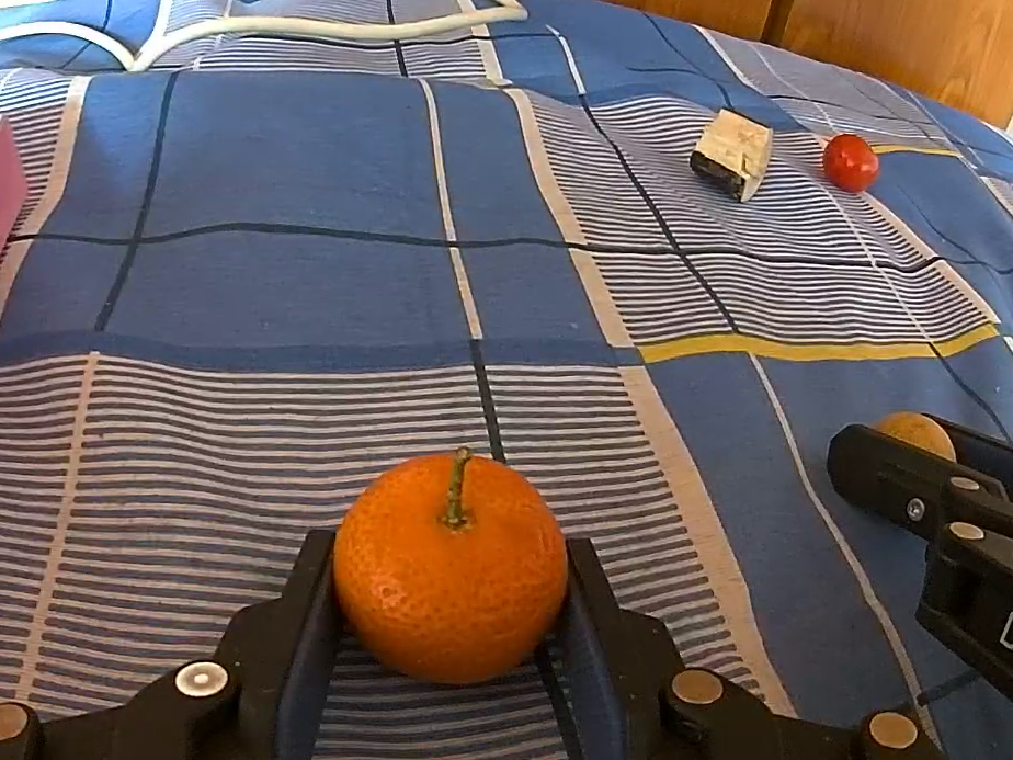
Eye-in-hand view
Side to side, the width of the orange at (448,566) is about 36 millimeters.
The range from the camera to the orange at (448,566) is 93 millimeters.
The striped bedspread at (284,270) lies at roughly 176 millimeters from the camera.
